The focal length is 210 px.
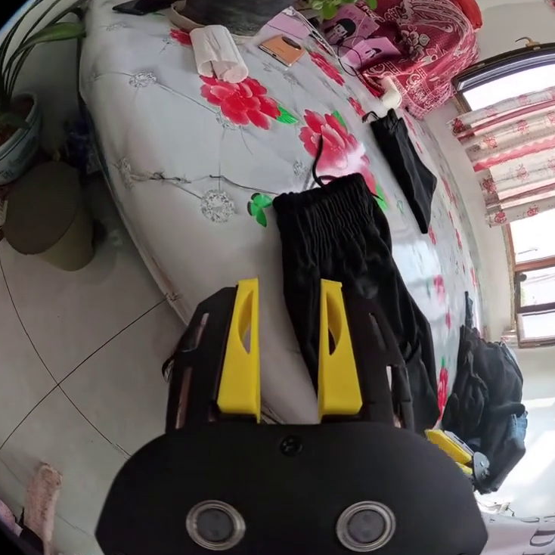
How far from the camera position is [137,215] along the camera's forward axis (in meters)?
0.212

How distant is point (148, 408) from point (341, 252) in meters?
1.111

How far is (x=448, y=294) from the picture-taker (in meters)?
0.728

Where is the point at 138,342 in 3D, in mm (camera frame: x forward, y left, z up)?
(856, 657, -296)

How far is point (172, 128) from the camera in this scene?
0.193 meters

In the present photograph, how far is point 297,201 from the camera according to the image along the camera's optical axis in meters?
0.226

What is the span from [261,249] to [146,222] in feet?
0.442

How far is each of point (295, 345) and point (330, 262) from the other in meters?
0.104

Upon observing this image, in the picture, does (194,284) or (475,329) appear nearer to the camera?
(194,284)

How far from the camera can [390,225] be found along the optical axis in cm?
45.0

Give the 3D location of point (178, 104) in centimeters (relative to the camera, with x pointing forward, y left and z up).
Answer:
(19.7, 12.8, 21.3)

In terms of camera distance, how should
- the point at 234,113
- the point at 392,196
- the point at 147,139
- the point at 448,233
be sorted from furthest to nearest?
the point at 448,233
the point at 392,196
the point at 234,113
the point at 147,139

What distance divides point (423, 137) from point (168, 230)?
5.813 feet

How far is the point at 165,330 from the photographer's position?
3.081 feet

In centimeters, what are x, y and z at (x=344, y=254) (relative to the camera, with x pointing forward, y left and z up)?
(23.7, -7.7, 2.7)

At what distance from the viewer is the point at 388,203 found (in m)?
0.465

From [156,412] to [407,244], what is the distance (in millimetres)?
1237

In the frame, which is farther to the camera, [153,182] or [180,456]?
[153,182]

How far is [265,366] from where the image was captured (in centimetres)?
23.3

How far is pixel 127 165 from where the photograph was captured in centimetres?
19.0

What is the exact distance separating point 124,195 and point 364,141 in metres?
0.542

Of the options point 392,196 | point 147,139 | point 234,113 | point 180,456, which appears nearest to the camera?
point 180,456

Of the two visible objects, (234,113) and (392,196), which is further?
(392,196)
